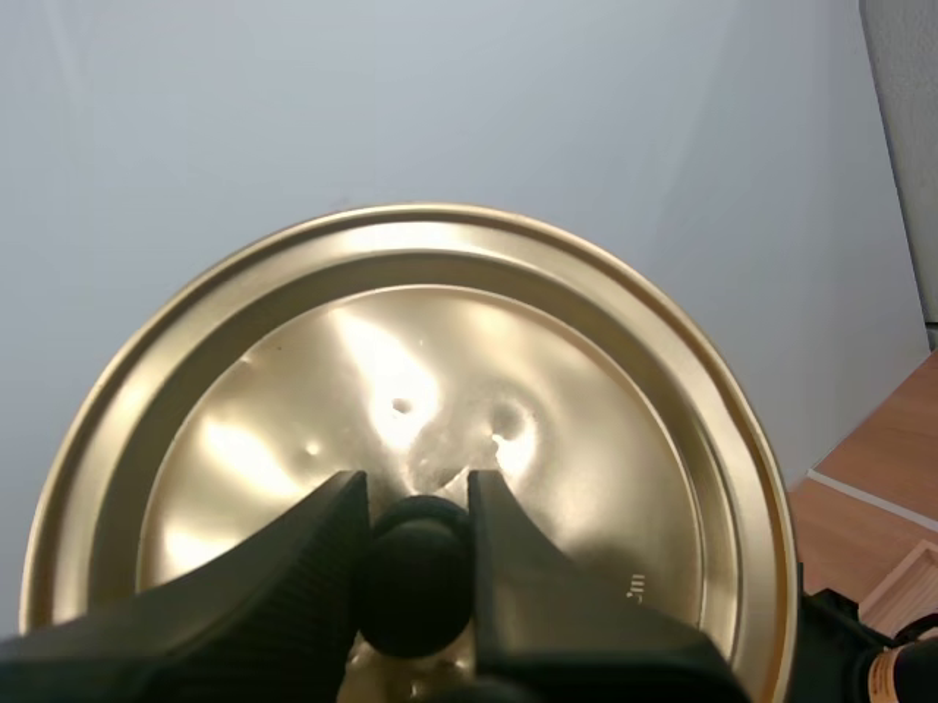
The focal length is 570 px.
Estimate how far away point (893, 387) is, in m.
0.733
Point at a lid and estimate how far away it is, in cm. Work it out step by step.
Location: (415, 344)
Endpoints: (85, 402), (775, 468)
Span in pixels = sqrt((775 - 85)^2 + (468 - 402)^2) = 693 px
Real span ≈ 16.0 cm
Distance from the camera = focal length * real span / span in pixels = 570 * 16.0 / 693 = 13.2 cm
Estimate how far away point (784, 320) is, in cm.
62.0
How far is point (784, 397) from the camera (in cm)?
64.7
